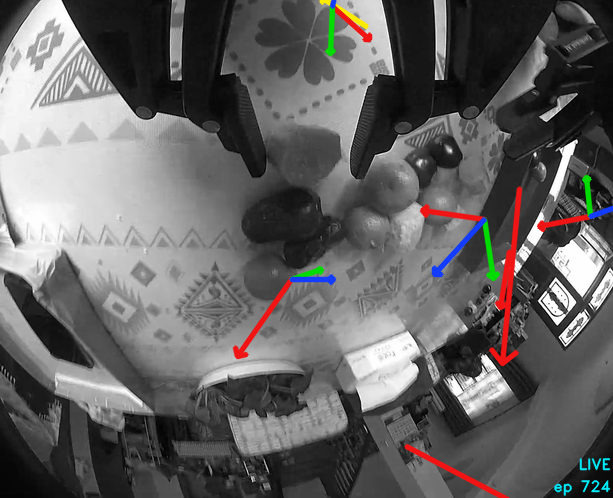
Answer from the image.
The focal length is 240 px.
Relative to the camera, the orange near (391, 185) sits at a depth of 134mm.
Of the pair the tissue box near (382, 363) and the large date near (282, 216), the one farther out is the tissue box.
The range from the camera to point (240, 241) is 155mm.
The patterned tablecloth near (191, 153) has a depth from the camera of 110mm.
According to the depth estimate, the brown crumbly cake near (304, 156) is 109mm from the camera.
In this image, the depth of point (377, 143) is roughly 87mm.
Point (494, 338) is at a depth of 2511mm.
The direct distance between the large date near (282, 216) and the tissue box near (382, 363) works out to 340mm.
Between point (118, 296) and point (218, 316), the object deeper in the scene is point (218, 316).
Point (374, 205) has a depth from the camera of 147mm.
